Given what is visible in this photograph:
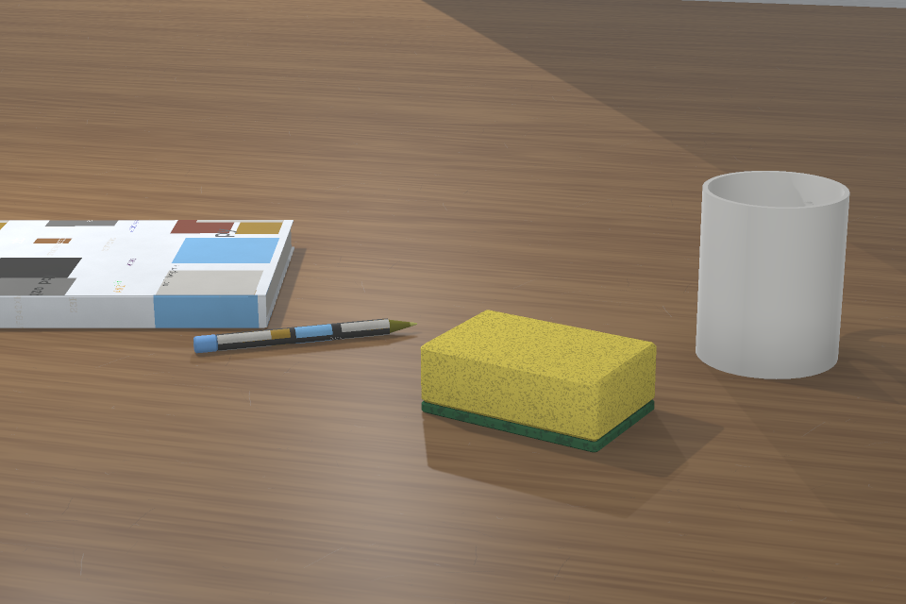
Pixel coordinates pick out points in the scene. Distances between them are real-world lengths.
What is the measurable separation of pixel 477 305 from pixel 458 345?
0.188 m

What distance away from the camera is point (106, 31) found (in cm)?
211.2

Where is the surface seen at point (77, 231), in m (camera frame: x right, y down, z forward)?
(-0.266, -0.050, 1.211)

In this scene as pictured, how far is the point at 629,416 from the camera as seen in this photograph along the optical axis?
924mm

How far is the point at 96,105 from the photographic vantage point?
1.709 meters

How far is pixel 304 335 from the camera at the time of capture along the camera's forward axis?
1048mm

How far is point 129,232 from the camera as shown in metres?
1.208

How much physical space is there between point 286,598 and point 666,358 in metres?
0.356

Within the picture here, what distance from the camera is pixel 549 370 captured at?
898mm

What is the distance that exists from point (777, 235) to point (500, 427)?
19.4cm

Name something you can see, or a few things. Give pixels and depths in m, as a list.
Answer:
- pen (297, 335): 1.047 m
- mug (771, 273): 0.971 m

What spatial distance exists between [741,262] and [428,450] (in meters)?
0.219

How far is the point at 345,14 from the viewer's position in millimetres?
2221

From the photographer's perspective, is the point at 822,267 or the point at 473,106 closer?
the point at 822,267

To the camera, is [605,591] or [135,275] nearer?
[605,591]

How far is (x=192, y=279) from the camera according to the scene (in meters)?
1.105

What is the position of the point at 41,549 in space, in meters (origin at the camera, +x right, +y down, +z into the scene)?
(-0.191, 0.115, 0.794)

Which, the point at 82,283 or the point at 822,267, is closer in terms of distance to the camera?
the point at 822,267
